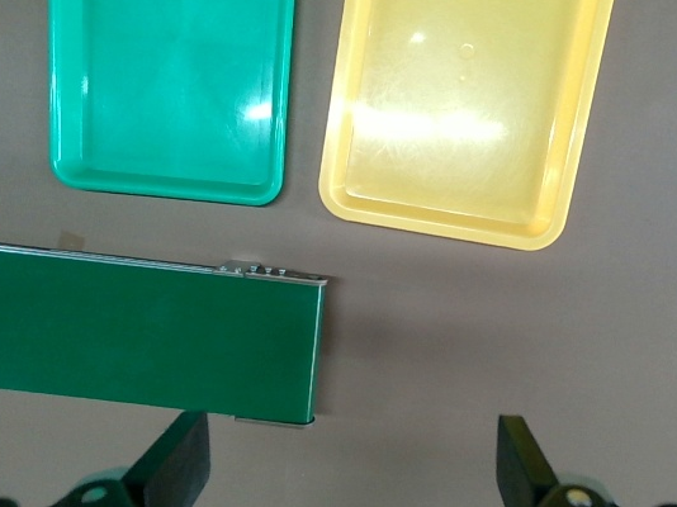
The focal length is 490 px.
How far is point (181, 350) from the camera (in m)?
0.50
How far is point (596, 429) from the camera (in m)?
0.58
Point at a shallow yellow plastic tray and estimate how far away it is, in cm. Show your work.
Position in the image: (472, 39)
Opposite edges: (337, 61), (591, 98)
Apparent size = sqrt((591 - 337)^2 + (98 - 61)^2) = 257 px
Actual size ≈ 26.2 cm
Depth = focal length * actual size / apparent size = 490 * 26.2 / 257 = 50.0 cm
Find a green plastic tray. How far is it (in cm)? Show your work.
Position in the image: (171, 31)
Opposite edges: (50, 73), (288, 73)
Apparent size = 288 - 50 = 238 px
Actual size ≈ 25.3 cm
Depth = focal length * actual size / apparent size = 490 * 25.3 / 238 = 52.1 cm
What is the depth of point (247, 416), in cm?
51.4
